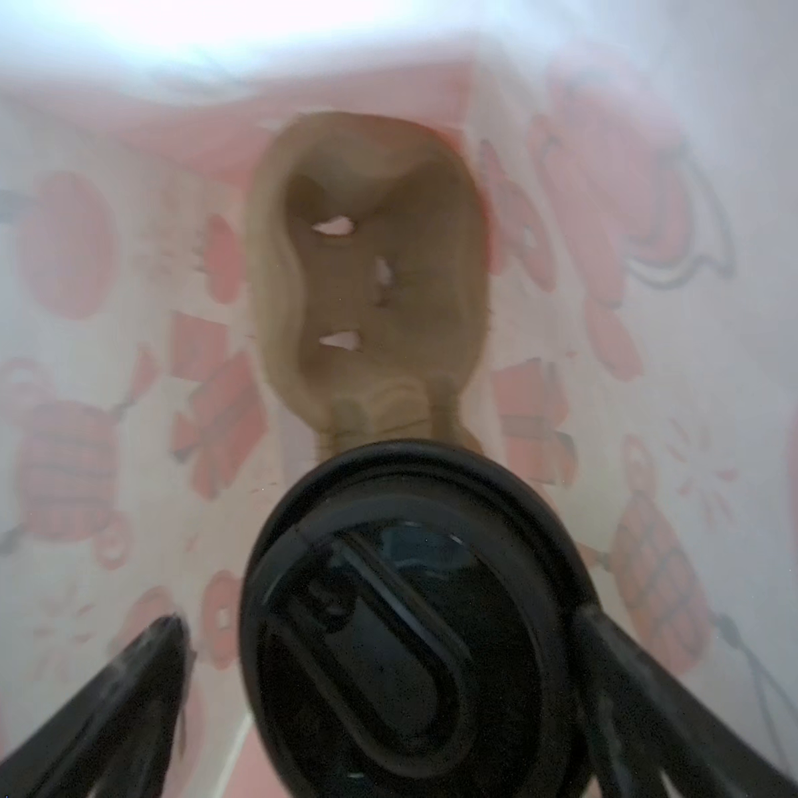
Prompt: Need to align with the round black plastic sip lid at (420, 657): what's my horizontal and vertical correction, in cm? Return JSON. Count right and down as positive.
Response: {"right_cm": 1.1, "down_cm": 0.8}

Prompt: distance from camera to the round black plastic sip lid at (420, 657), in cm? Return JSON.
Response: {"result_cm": 9.8}

